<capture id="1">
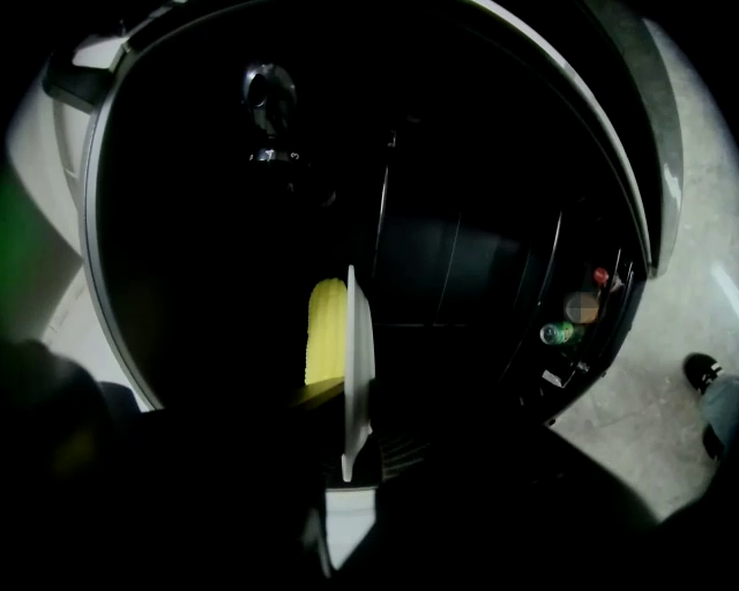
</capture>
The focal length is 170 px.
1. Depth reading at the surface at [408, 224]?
13.0 inches
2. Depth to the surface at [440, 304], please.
15.9 inches
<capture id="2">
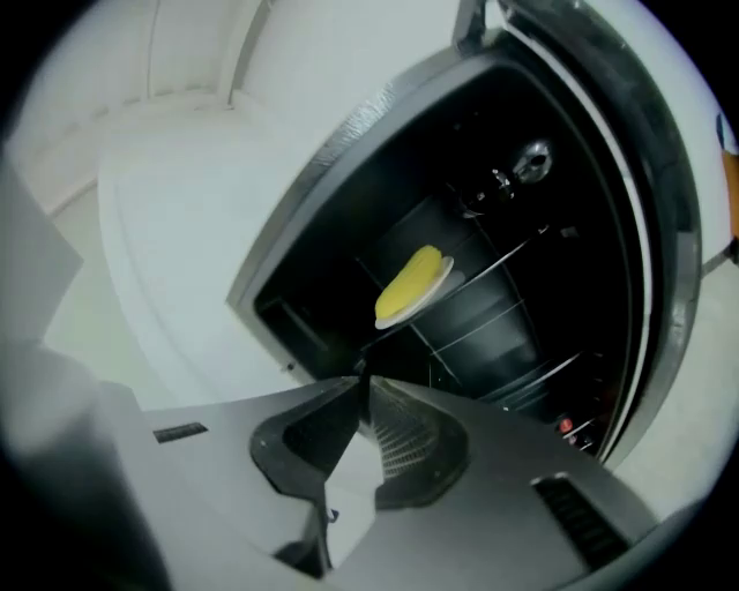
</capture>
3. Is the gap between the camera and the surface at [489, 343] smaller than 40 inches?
yes
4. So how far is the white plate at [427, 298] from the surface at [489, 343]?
13.5 inches
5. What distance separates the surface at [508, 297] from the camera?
14.5 inches
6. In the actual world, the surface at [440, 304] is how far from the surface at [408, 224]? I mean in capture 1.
8.0 inches
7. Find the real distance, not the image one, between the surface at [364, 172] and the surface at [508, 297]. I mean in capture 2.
17.5 inches
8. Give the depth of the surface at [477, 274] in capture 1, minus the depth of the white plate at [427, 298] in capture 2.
6.5 inches
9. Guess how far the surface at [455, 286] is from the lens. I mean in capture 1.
15.5 inches
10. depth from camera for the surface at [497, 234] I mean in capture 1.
14.1 inches
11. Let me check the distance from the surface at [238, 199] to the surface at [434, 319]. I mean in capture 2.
30.6 inches
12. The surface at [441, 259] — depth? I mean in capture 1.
14.4 inches
